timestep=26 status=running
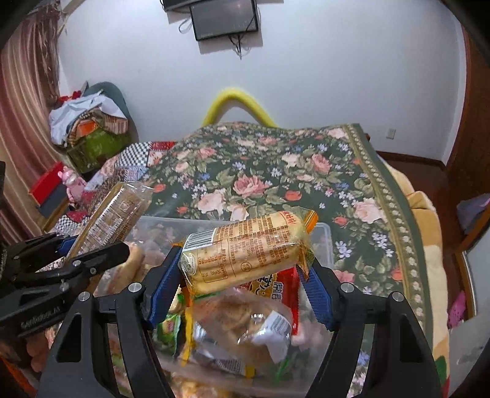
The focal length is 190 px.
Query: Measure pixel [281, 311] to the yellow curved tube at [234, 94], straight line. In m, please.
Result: 1.316
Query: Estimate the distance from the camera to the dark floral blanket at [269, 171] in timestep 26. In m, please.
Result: 0.377
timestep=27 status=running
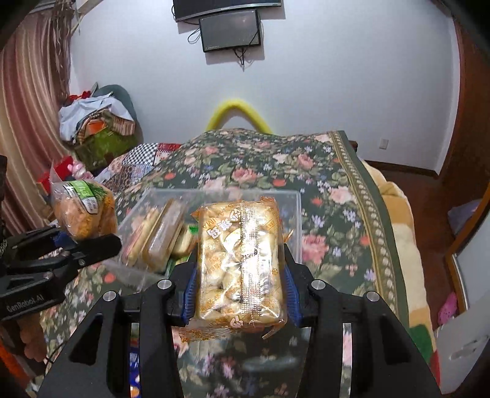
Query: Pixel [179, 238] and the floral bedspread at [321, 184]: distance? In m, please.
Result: 0.296
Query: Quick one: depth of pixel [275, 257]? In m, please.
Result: 0.092
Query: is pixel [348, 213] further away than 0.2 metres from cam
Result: yes
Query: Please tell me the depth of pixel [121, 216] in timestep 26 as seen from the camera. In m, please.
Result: 0.132
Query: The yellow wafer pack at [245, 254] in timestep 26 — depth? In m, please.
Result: 0.097
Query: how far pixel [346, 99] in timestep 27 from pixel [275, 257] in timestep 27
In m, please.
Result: 1.493
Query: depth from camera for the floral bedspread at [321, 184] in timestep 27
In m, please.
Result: 0.371
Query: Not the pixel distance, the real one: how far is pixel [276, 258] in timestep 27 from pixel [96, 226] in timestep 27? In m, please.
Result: 0.123
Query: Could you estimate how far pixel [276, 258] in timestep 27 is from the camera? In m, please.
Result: 0.091
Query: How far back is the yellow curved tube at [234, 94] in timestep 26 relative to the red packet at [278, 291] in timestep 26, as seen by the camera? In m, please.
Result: 0.963
